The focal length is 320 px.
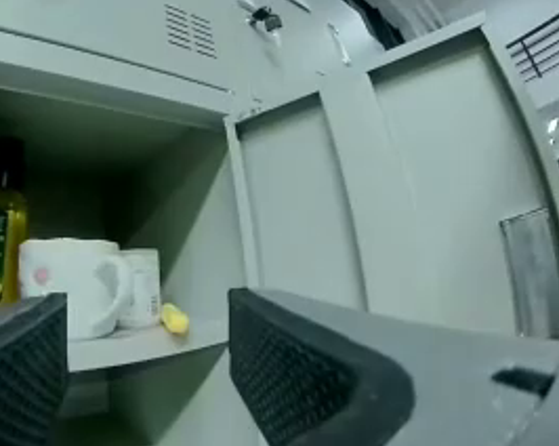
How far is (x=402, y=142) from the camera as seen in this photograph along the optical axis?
0.277 meters

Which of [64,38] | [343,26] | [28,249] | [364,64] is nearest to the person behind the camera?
[64,38]

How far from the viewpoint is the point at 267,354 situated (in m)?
0.090

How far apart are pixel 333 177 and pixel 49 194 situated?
1.679 feet

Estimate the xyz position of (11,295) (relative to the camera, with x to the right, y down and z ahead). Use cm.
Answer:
(-24.2, 8.7, 23.5)

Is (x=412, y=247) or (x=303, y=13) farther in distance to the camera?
(x=303, y=13)

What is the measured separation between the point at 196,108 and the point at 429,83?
8.42 inches

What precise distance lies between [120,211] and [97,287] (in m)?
0.323

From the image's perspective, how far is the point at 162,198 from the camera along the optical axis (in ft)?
1.447

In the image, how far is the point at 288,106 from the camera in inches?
11.84

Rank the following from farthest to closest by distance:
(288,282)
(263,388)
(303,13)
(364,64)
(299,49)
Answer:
1. (303,13)
2. (299,49)
3. (288,282)
4. (364,64)
5. (263,388)

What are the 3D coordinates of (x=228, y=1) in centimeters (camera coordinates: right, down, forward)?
(-5.1, -30.6, 37.7)

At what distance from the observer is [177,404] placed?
399 mm

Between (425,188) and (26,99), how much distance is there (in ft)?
1.122

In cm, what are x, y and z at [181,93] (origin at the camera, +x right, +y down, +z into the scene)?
(-8.8, -12.3, 27.7)

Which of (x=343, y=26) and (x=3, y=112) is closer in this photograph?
(x=3, y=112)

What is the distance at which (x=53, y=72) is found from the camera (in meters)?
0.178

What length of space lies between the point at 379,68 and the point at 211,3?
0.240m

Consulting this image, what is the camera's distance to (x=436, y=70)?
0.868ft

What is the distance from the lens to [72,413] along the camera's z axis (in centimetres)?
47.9

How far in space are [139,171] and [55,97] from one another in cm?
29.5

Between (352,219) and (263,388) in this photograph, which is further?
(352,219)

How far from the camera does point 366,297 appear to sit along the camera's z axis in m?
0.272
